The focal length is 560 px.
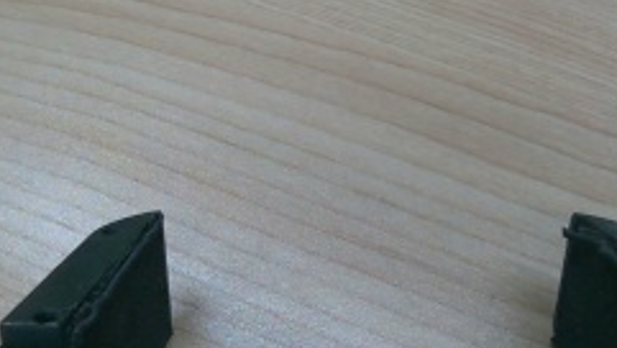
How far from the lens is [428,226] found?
115 mm

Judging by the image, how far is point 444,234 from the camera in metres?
0.114

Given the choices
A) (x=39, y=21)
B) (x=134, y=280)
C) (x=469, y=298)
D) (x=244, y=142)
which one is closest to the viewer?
(x=134, y=280)

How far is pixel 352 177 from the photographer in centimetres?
12.2

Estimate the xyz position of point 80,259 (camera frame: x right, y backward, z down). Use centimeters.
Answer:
(-3.0, -7.4, 1.1)

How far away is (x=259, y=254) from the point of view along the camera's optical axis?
11.3 cm

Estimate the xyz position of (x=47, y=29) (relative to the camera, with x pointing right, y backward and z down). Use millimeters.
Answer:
(-68, -147, -37)

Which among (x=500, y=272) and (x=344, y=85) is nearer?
(x=500, y=272)

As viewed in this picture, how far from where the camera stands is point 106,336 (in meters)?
0.067

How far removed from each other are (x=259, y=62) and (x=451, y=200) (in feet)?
0.192

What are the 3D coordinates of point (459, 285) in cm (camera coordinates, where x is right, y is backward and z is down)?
(3.0, -10.8, 2.2)

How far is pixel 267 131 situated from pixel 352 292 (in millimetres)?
43

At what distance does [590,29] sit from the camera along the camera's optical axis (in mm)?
144

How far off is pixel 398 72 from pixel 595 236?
70 millimetres

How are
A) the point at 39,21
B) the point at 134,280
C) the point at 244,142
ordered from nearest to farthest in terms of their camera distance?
the point at 134,280
the point at 244,142
the point at 39,21

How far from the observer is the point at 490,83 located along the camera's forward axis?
0.444 ft

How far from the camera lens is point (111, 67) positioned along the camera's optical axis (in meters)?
0.140

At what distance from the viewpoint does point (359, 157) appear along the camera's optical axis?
0.409ft

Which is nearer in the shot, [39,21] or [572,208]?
[572,208]

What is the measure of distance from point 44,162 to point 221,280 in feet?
0.164

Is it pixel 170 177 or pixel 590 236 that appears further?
pixel 170 177

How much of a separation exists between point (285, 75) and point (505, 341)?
3.09 inches

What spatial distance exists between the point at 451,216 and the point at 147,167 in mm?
67
